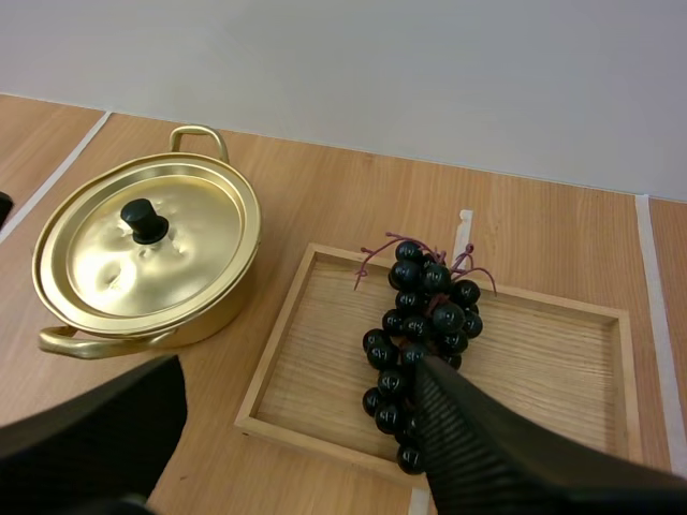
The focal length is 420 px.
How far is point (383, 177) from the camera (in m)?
0.44
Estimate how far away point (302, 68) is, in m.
0.39
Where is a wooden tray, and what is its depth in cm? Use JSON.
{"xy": [552, 356], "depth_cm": 31.4}
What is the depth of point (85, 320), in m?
0.28
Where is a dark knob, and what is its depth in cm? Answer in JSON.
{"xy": [148, 225], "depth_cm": 29.8}
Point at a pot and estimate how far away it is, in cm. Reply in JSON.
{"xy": [144, 256], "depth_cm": 30.1}
